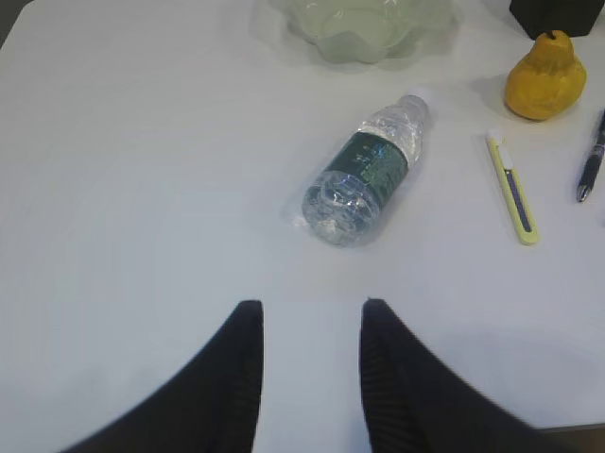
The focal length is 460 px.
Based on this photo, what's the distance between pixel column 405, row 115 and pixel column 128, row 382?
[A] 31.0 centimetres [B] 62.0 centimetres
A
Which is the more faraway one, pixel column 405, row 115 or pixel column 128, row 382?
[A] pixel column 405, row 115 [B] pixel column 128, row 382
A
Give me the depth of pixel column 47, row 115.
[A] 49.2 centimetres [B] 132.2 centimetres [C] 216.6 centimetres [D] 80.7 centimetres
A
